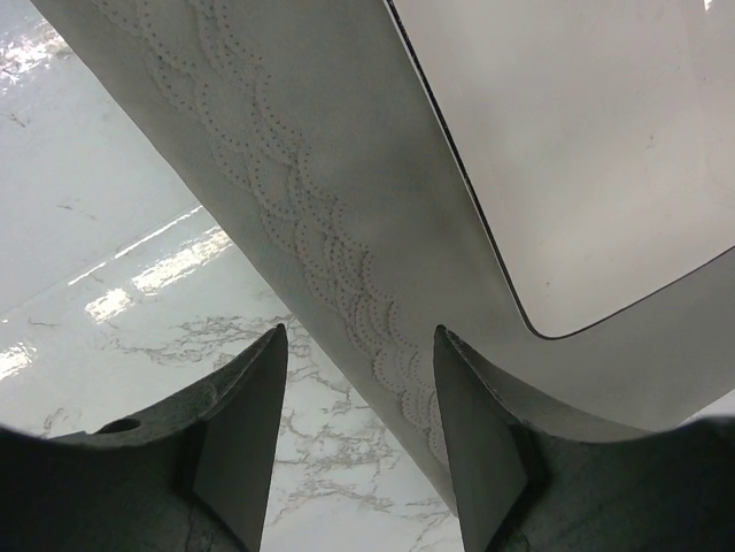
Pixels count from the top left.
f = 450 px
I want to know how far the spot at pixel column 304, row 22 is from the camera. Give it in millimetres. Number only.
182
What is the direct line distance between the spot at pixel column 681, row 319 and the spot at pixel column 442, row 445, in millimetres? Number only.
174
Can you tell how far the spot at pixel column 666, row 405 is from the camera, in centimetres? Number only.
28.5
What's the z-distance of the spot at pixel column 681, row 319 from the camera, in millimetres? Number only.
285
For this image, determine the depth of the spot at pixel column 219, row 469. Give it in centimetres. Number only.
8.0
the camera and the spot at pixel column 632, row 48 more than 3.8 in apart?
yep
